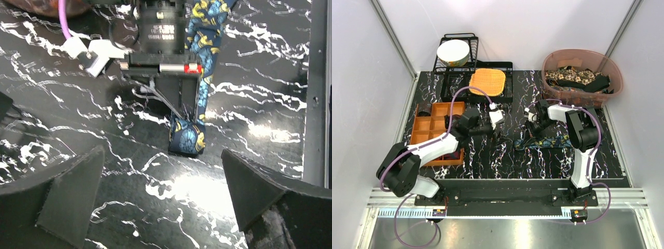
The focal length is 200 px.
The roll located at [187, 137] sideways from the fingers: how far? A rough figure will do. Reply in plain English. Approximately 3 centimeters right.
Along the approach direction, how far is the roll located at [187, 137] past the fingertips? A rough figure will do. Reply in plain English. Roughly 8 centimeters ahead of the tips.
